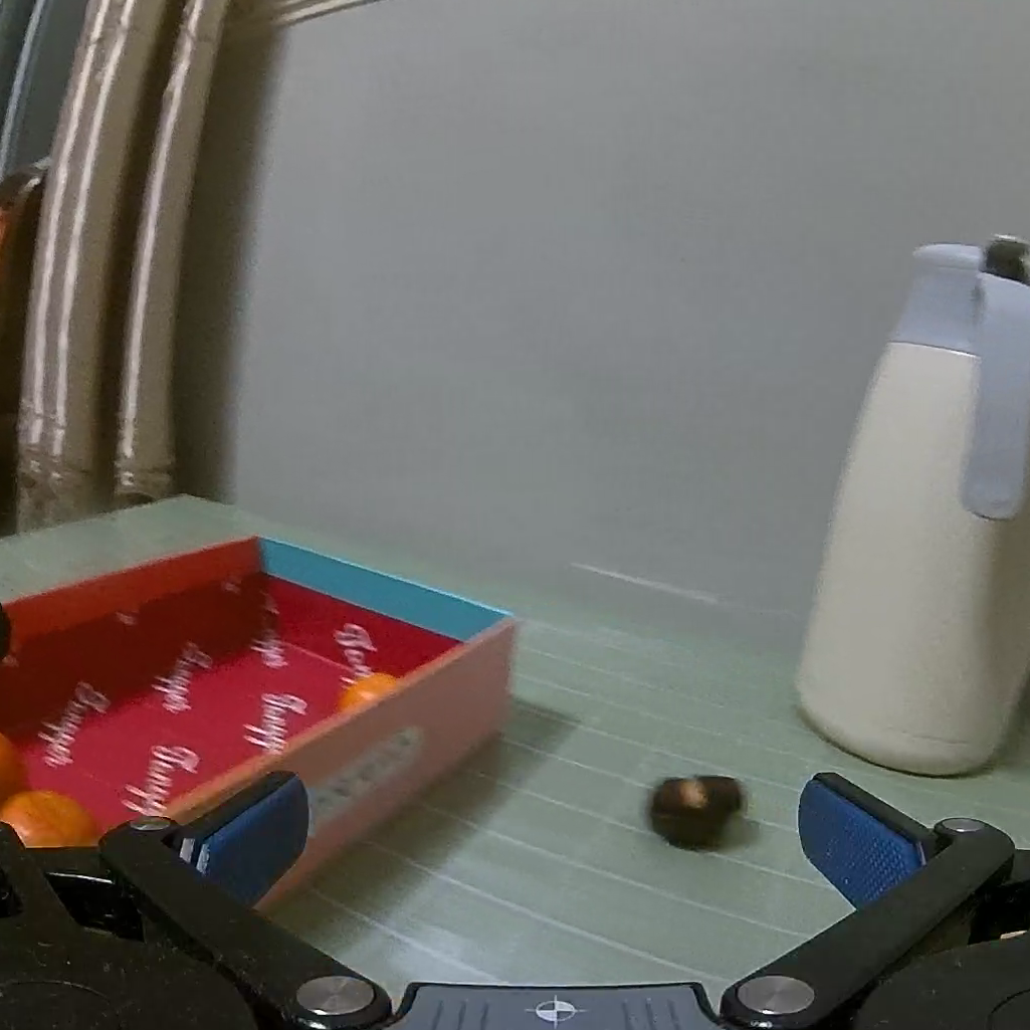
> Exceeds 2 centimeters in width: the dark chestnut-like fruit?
yes
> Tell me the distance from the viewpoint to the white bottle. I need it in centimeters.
30.8
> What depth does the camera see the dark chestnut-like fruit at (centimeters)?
27.1
